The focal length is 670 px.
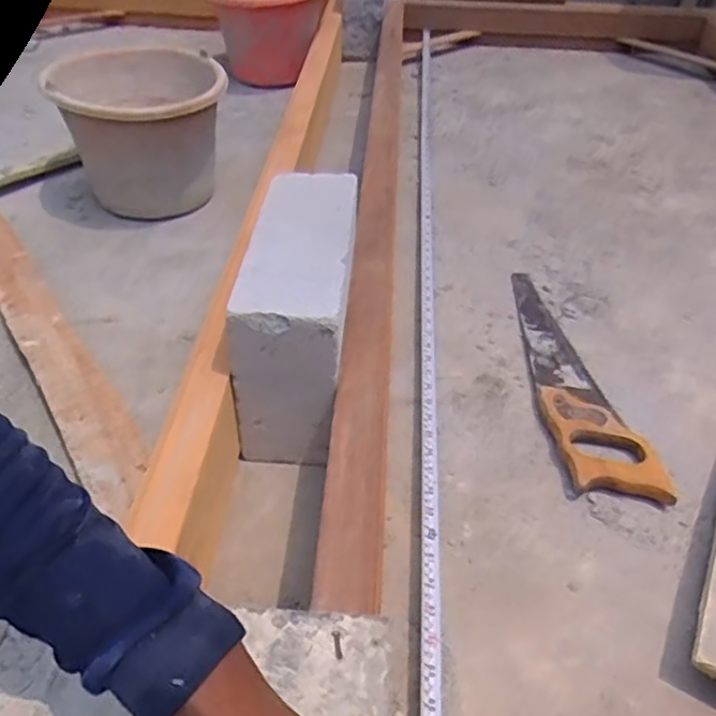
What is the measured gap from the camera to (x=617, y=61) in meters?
1.861

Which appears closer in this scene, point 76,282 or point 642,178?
point 76,282

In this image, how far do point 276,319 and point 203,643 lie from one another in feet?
1.074

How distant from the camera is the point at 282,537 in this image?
24.81 inches

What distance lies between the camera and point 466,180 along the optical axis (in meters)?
1.235

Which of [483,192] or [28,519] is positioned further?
[483,192]

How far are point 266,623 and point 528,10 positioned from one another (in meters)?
1.903

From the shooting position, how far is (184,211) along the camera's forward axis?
1.100 m

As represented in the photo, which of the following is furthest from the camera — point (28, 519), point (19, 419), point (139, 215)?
point (139, 215)

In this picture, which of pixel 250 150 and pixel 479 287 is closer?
pixel 479 287

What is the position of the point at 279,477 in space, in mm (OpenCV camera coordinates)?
(-81, 123, 685)

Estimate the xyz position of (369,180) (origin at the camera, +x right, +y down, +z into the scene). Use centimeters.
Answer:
(1.6, -25.8, 96.6)

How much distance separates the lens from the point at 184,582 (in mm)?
311

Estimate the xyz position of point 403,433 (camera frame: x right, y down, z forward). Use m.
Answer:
(0.051, 0.085, 0.745)

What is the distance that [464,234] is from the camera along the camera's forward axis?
1084 millimetres

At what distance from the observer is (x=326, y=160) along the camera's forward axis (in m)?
1.289

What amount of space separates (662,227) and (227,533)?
0.894m

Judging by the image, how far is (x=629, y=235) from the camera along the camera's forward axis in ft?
3.597

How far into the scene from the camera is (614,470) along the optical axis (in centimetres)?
68.6

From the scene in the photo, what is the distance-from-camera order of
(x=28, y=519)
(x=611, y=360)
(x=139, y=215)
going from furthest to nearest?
(x=139, y=215), (x=611, y=360), (x=28, y=519)

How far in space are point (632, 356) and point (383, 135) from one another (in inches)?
22.23

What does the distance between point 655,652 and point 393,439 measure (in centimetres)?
31.9

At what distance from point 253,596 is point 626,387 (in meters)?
0.505
